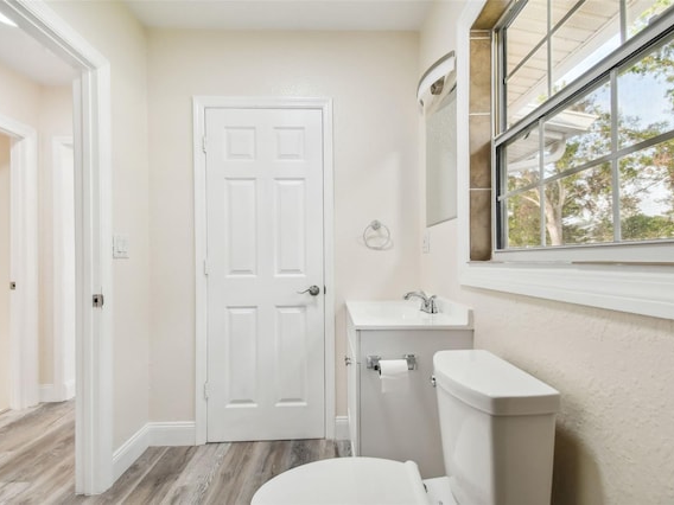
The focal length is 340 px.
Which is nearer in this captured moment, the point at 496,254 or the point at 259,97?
the point at 496,254

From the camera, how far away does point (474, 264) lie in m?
1.37

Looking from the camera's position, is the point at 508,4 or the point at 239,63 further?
the point at 239,63

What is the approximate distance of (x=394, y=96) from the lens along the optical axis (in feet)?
6.95

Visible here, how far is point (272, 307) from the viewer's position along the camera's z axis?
2076 millimetres

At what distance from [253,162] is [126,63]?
830 mm

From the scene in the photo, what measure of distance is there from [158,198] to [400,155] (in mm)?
1501

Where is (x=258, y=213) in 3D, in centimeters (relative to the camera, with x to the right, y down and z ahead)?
(-48, -23, 208)

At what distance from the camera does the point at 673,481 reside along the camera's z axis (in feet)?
2.02

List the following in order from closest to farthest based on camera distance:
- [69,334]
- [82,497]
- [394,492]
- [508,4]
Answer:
1. [394,492]
2. [508,4]
3. [82,497]
4. [69,334]

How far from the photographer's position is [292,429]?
2058mm

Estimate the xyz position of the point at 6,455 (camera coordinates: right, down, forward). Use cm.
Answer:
(-187, 115, 194)

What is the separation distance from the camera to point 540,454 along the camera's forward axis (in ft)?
2.55

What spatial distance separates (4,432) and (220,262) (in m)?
1.83

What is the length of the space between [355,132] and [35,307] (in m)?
2.72

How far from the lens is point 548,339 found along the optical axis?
0.95 metres

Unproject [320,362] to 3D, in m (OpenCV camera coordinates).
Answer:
(-0.10, 0.67, 2.08)

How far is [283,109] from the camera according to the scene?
6.84 feet

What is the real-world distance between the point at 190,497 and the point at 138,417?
0.61m

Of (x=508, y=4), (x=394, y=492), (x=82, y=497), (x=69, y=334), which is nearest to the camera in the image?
(x=394, y=492)

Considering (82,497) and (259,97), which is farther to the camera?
(259,97)

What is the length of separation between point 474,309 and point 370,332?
0.43 m

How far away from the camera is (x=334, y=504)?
0.86 meters
